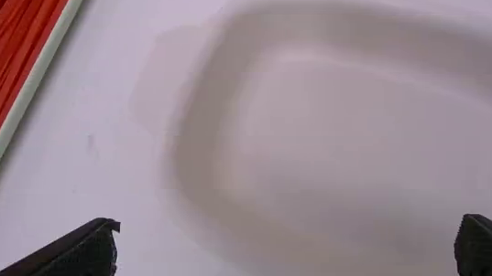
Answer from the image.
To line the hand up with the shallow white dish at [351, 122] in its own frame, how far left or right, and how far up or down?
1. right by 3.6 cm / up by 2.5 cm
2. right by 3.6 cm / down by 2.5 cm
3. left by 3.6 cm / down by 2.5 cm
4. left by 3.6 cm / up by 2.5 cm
2
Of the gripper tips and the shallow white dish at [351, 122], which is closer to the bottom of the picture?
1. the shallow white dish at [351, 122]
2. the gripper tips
2
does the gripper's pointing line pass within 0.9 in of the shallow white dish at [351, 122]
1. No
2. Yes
1
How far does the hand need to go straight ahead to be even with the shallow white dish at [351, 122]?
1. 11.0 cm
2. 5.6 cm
1
